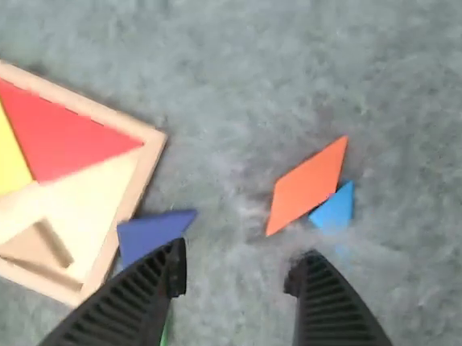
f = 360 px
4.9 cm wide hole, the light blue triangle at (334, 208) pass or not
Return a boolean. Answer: true
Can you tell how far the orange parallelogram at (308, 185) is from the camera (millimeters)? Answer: about 219 mm
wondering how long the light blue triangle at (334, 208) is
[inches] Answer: about 1.1 in
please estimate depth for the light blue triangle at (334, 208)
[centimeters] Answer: about 22.3 cm
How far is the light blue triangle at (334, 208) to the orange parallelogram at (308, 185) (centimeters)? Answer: about 2.2 cm
